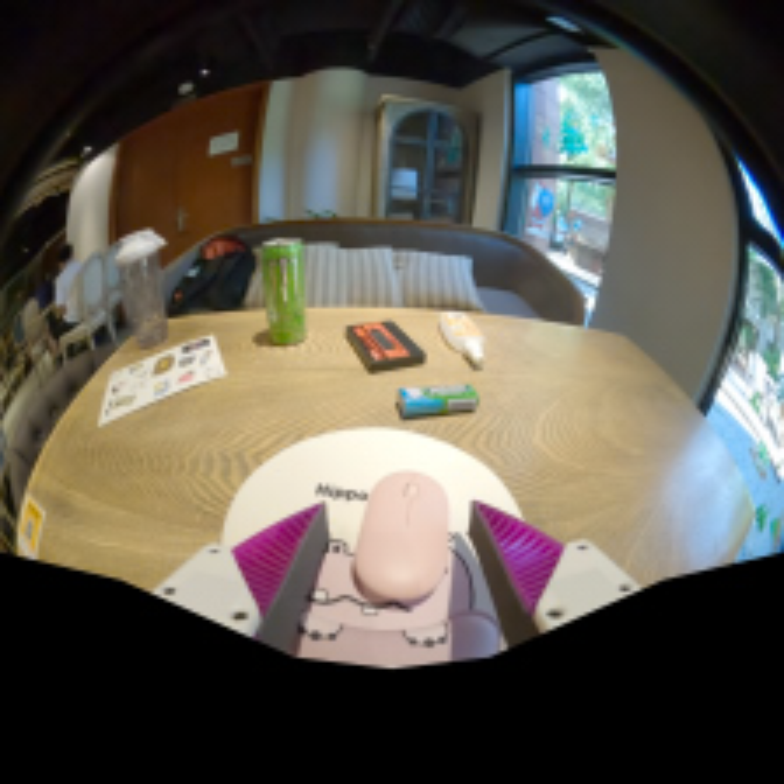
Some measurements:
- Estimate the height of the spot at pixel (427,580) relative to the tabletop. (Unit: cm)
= 1.9
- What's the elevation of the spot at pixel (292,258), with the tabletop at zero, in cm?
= 12.9
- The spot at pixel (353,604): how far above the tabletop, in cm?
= 0.0
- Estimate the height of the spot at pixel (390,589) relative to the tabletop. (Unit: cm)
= 2.0
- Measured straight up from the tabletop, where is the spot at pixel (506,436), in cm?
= 0.0
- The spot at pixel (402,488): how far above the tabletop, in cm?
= 2.1
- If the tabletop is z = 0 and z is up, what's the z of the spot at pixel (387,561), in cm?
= 2.2
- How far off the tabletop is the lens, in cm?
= 20.8
